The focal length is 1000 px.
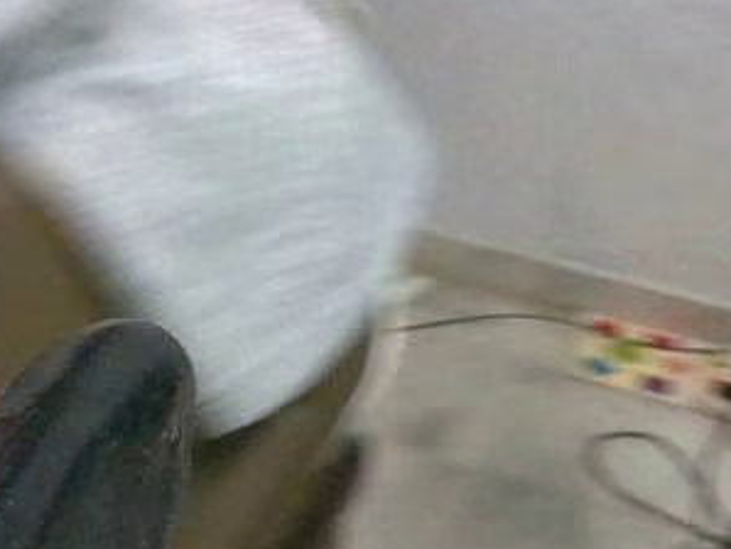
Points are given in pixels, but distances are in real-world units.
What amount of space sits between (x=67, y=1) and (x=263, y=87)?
2.84 inches

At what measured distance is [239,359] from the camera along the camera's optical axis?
1.105ft

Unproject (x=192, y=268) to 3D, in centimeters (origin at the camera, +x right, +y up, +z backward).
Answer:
(-5.5, 0.1, -32.8)

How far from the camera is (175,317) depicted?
0.320 meters

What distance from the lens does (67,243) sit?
301 millimetres

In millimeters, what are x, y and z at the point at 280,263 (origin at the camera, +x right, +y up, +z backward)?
(-30, 3, -358)

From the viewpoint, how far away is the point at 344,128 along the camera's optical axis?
1.321 feet

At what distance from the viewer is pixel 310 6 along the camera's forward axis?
43.4 centimetres

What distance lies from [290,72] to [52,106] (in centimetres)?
10.2

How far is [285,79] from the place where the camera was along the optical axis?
1.243 ft

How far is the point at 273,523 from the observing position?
1.412 ft

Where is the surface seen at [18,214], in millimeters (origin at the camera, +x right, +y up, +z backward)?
(-95, 16, -284)

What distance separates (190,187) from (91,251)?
0.139ft

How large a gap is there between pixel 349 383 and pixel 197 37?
20.5 cm

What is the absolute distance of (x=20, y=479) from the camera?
69mm

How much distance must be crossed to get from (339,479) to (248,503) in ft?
0.752

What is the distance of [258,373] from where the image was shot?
0.342m

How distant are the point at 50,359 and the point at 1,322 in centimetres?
20.0
